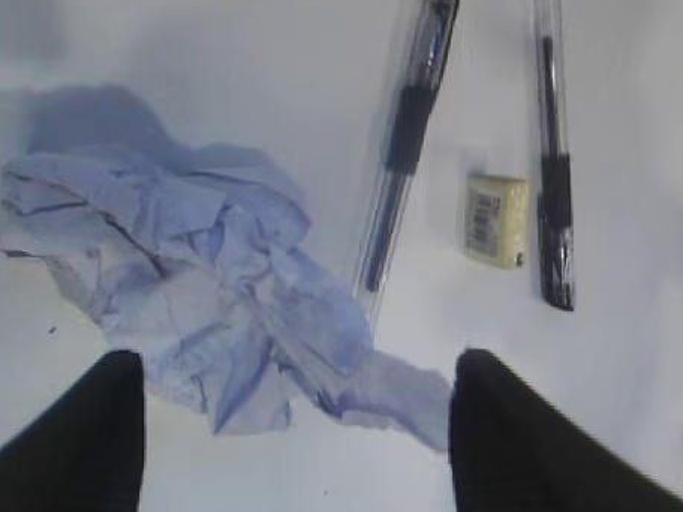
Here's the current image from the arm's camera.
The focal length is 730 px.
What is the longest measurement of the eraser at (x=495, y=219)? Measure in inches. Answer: 1.3 in
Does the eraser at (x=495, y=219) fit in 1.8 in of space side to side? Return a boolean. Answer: true
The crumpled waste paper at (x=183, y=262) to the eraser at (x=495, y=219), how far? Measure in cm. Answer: 12.9 cm
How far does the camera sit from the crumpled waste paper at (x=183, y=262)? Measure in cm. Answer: 18.8 cm
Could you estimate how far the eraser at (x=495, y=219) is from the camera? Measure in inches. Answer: 10.5 in
